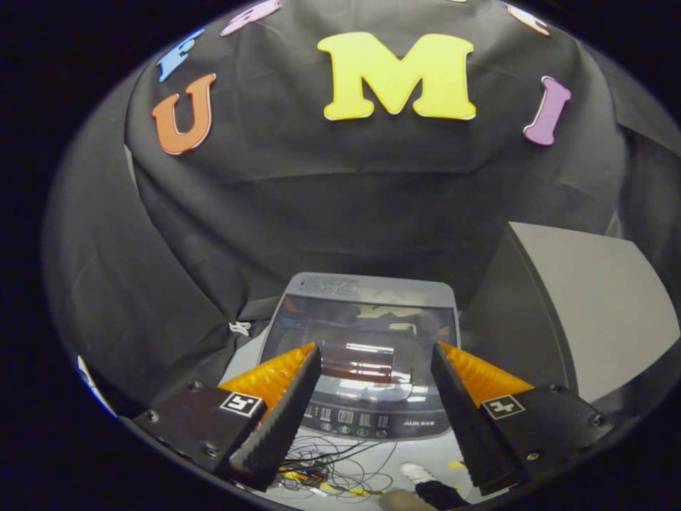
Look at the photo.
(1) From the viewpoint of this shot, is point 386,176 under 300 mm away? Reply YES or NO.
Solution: NO
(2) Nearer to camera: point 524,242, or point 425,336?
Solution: point 524,242
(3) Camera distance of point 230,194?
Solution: approx. 680 mm
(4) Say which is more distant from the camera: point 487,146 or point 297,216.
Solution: point 297,216
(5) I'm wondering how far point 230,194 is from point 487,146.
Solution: approx. 800 mm
